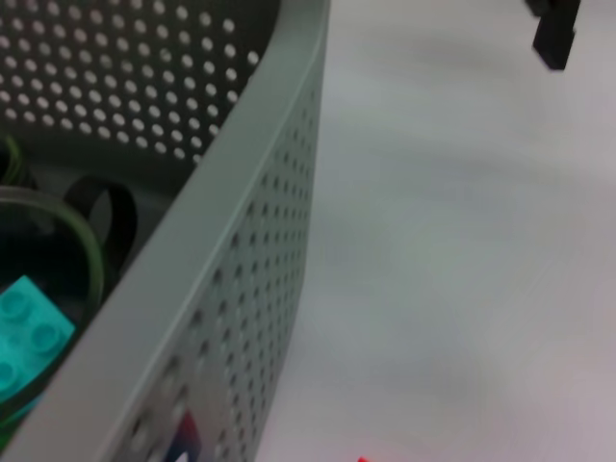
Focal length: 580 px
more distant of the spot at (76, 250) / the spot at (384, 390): the spot at (384, 390)
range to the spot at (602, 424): 23.0 centimeters
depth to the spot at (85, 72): 26.1 centimeters
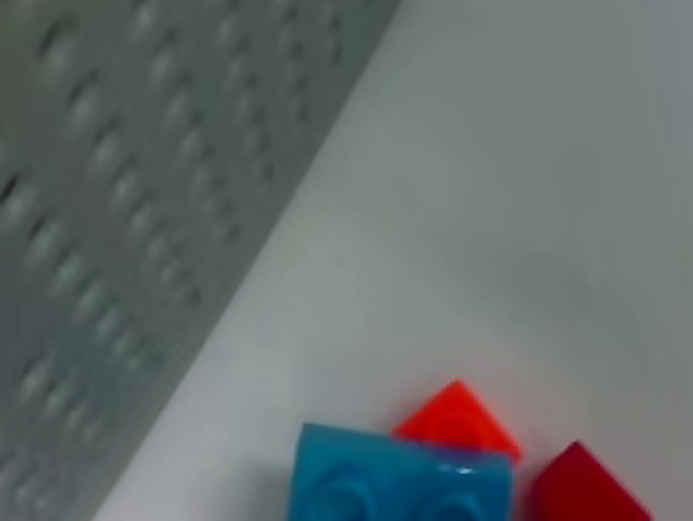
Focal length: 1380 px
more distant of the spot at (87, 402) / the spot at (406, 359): the spot at (406, 359)
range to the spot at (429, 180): 22.7 centimeters
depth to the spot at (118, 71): 12.2 centimeters
